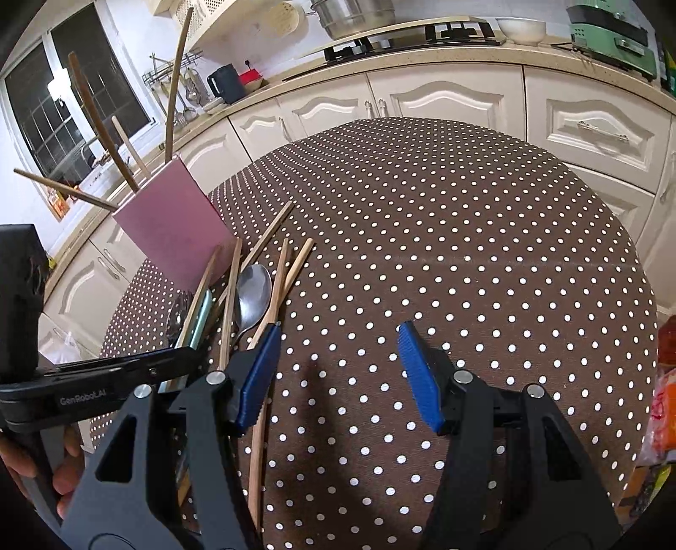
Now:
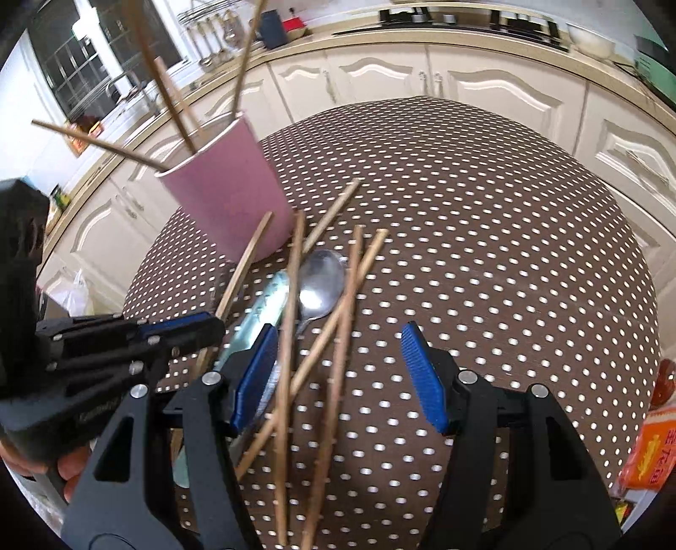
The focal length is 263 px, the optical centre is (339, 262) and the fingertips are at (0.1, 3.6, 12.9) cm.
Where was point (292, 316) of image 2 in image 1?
[230, 330]
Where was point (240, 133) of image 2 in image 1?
[177, 170]
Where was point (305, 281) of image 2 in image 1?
[240, 297]
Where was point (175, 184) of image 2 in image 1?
[124, 221]
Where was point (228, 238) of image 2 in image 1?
[178, 270]
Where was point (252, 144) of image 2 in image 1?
[189, 179]
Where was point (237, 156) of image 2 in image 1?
[177, 192]
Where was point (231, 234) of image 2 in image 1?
[180, 267]
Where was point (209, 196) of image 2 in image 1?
[155, 230]
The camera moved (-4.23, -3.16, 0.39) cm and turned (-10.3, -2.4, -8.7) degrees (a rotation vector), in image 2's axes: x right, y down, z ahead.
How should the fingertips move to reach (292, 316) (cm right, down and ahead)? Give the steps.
Match in image 1: (230, 330)
Lens distortion: too large to triangulate
Depth ~ 16.8 cm
Right of the camera = (x - centre x) * depth / focal length = (292 - 339) * 16.8 / 263 = -3.0 cm
Down from the camera = (y - centre y) * depth / focal length = (316 - 262) * 16.8 / 263 = 3.4 cm
From the fingertips = (right, down, depth) - fingertips = (-3.0, 3.4, 16.8) - (0.1, 3.6, 12.9) = (-3.1, -0.2, 3.9) cm
Would closing now pinch that exact spot? no
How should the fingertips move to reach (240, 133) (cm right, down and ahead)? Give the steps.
Match in image 1: (177, 170)
Lens distortion: too large to triangulate
Depth ~ 14.8 cm
Right of the camera ~ -6.5 cm
Down from the camera ~ -8.4 cm
From the fingertips = (right, down, depth) - fingertips = (-6.5, -8.4, 14.8) - (0.1, 3.6, 12.9) = (-6.6, -12.0, 1.9) cm
Would closing now pinch that exact spot? no
